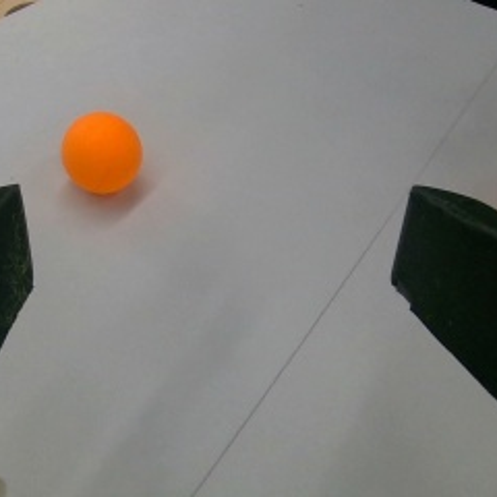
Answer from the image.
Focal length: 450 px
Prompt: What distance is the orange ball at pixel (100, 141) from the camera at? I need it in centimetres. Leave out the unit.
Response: 20.8

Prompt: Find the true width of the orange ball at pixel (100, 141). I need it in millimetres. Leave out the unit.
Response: 37

